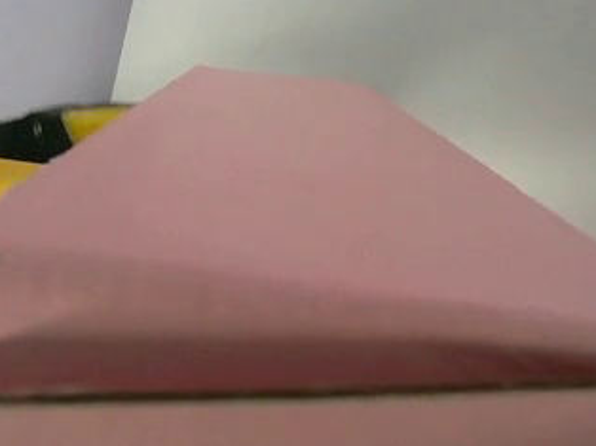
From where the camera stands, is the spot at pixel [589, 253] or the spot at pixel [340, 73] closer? The spot at pixel [589, 253].
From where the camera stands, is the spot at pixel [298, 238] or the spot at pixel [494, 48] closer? The spot at pixel [298, 238].
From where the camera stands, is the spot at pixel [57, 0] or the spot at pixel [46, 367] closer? The spot at pixel [46, 367].
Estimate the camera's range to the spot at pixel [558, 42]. 10.0 inches.
